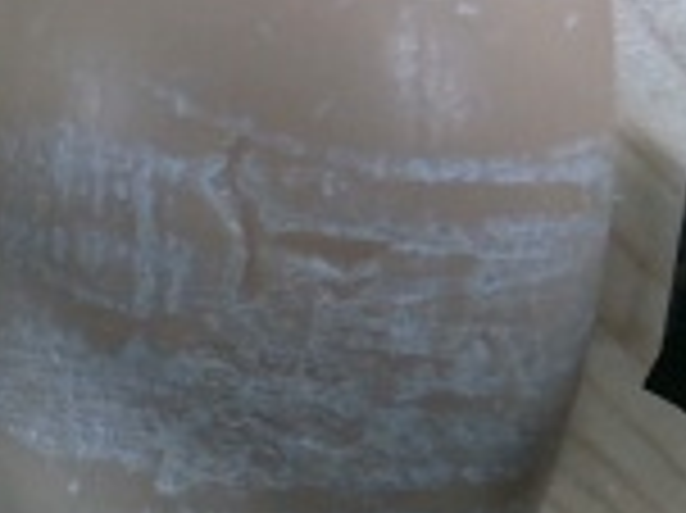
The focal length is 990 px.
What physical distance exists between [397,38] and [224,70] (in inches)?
0.48

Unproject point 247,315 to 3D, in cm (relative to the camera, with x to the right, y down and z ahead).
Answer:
(-0.7, 0.4, 7.2)

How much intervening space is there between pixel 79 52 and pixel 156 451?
3.1 centimetres

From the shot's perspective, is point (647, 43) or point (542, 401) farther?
point (647, 43)

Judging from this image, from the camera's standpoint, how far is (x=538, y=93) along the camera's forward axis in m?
0.073

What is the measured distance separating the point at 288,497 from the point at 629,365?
1.92 inches

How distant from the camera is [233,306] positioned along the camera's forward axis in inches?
2.84

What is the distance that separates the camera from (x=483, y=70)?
0.071 m

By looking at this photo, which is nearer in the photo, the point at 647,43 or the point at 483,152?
the point at 483,152

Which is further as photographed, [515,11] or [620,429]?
[620,429]

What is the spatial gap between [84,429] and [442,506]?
0.029m

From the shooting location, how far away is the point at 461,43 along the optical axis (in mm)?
70

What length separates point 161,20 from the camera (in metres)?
0.067

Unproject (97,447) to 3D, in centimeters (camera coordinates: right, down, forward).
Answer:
(-1.9, 1.5, 7.6)

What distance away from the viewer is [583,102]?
0.076 m

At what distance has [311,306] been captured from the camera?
0.238 ft

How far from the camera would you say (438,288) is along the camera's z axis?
0.241 ft

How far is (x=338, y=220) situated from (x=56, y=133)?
0.070 ft

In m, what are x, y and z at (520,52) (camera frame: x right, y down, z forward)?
(0.012, -0.015, 0.072)

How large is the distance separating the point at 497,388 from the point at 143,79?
0.035m

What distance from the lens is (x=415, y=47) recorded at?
6.9 cm
